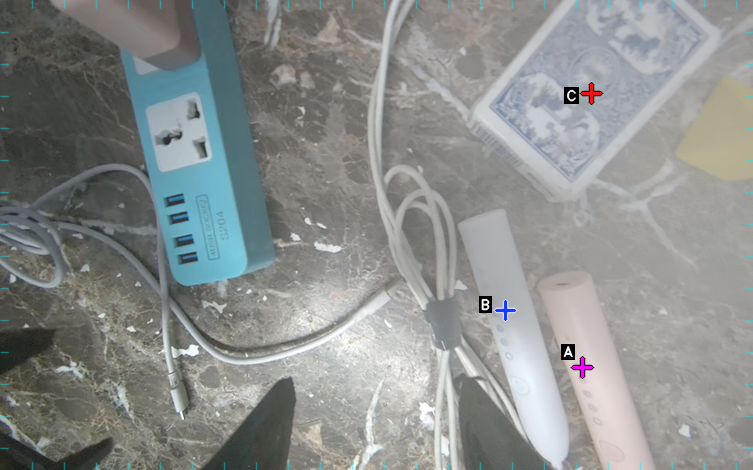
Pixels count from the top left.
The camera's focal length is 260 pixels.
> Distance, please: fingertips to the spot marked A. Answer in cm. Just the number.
12
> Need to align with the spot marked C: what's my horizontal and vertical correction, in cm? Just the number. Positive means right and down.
(+10, -9)
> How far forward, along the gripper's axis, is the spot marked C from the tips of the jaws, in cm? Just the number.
8
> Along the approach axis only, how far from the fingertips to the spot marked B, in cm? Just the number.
5
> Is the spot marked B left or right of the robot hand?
right
